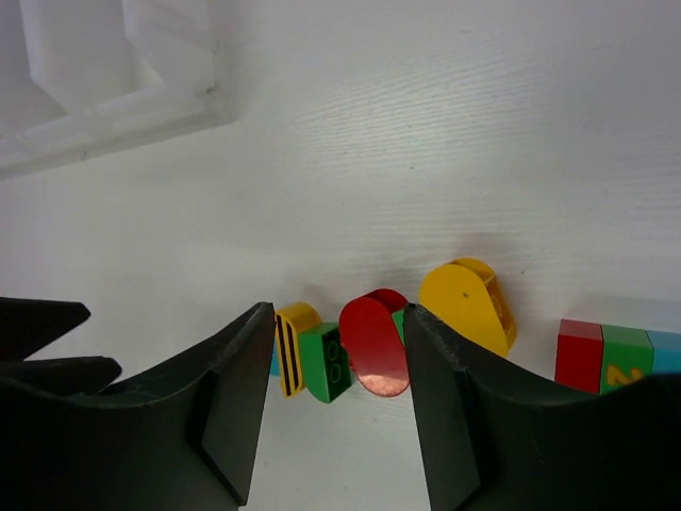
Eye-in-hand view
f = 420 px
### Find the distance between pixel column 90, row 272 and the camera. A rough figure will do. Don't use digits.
Forty-six centimetres

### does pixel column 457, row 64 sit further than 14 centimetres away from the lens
Yes

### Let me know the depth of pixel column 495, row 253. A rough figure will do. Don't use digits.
Twenty-four centimetres

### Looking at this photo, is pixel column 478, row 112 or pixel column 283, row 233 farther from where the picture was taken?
Pixel column 283, row 233

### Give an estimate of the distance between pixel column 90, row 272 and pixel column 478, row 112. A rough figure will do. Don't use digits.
Forty-three centimetres

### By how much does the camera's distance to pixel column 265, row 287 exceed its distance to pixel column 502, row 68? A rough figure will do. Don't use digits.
Ten centimetres

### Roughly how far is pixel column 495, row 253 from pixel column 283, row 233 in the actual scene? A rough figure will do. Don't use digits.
Fifteen centimetres

